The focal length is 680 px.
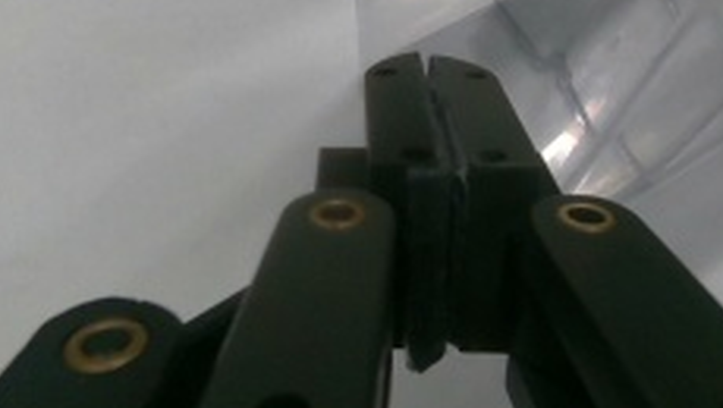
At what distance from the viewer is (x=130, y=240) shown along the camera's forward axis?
0.149 metres

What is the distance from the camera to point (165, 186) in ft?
0.504

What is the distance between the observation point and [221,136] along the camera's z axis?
0.518 ft

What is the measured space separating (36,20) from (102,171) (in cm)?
4.8

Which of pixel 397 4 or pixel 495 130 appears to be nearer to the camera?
pixel 495 130

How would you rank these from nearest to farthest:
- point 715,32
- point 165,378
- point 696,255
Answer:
point 165,378 < point 696,255 < point 715,32

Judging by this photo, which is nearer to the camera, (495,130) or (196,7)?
(495,130)

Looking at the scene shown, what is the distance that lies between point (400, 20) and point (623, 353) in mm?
125

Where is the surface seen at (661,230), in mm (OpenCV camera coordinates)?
(65, 6, 147)

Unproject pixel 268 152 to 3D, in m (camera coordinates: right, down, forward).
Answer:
(-0.021, -0.012, 0.156)

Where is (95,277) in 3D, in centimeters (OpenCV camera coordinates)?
(-5.6, 1.5, 14.6)

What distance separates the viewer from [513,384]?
9.1 cm

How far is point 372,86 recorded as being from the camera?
11.1cm

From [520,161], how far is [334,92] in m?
0.082

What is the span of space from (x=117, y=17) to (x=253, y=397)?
141 mm

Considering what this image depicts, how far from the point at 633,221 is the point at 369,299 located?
0.114 ft

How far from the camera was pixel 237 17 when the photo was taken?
6.71 inches

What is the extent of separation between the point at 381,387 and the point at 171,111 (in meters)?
0.116

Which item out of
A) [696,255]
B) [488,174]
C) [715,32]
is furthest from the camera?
[715,32]

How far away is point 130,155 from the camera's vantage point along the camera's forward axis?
0.514 feet

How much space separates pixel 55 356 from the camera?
0.210ft

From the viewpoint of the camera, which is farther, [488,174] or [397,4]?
[397,4]

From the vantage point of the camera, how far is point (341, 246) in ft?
0.251
